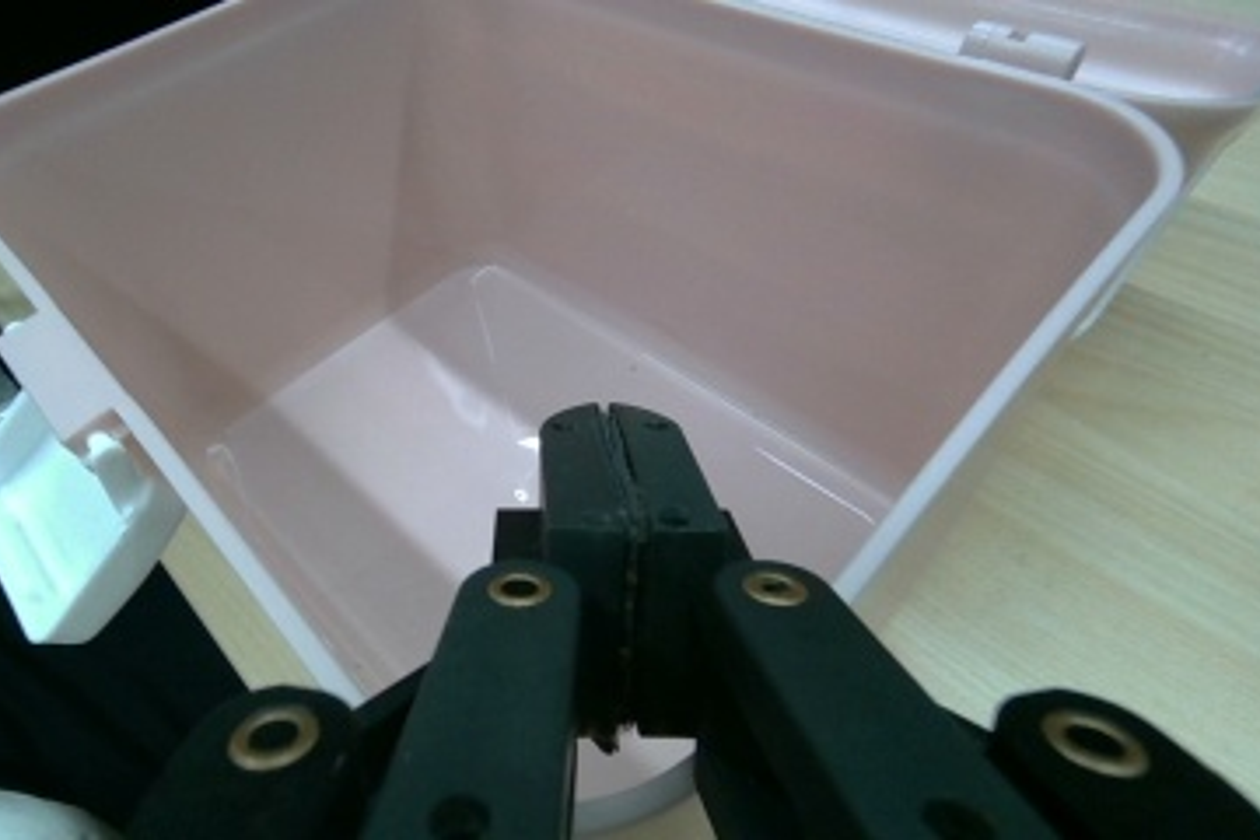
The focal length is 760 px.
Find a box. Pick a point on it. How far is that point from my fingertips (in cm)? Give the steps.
Where the fingertips would meet: pixel (597, 463), depth: about 11.2 cm
Box: pixel (775, 194), depth: about 19.4 cm
Ahead = object depth - fingertip depth = 19.4 - 11.2 = 8.2 cm
Right of the fingertips: about 5.2 cm
Down from the fingertips: about -6.4 cm
Total distance = sqrt(ahead^2 + right^2 + down^2) = sqrt(8.2^2 + 5.2^2 + (-6.4)^2) = 11.6 cm
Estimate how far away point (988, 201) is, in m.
0.152
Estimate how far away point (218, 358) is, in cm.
26.2
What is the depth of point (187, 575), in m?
0.241
